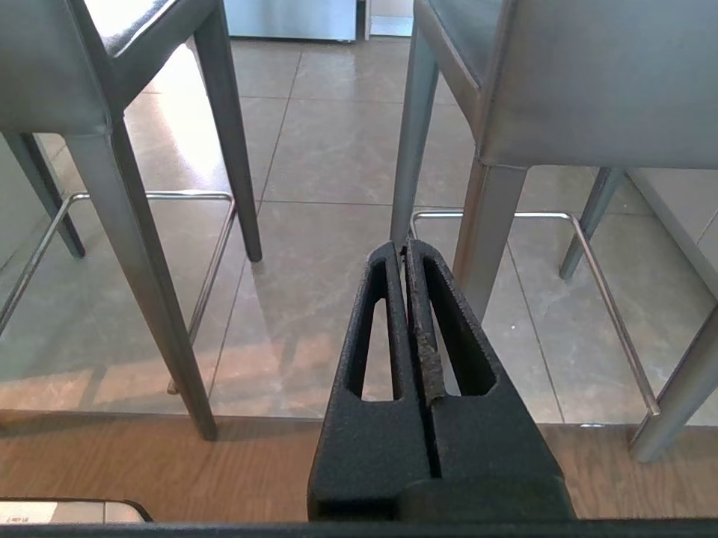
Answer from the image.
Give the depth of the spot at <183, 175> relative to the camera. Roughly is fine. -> Around 129 centimeters.
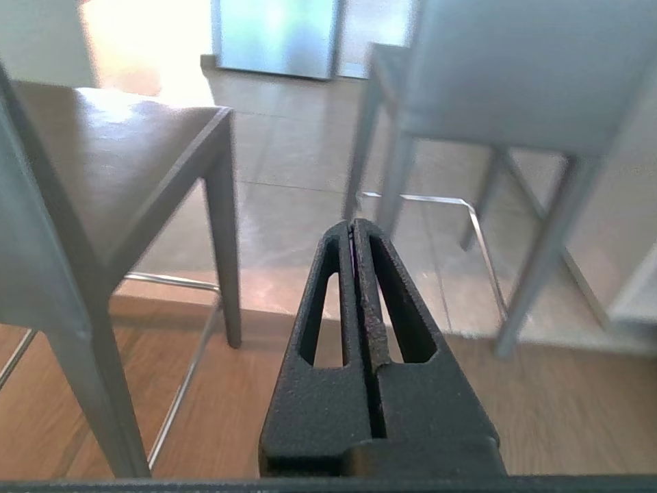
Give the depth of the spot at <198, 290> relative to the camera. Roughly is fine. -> Around 112 centimeters.
